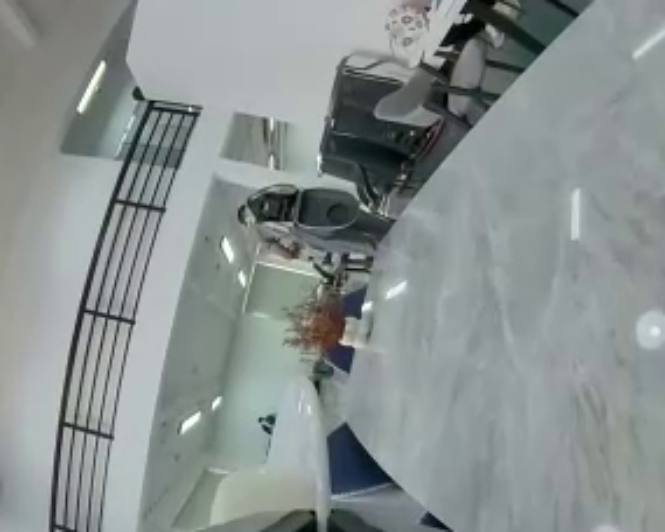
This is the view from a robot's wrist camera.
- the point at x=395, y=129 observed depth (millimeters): 3440
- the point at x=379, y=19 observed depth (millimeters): 2941
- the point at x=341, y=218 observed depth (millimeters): 2465
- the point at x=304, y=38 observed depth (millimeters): 3312
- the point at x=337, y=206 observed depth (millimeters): 2489
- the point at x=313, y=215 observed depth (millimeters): 2462
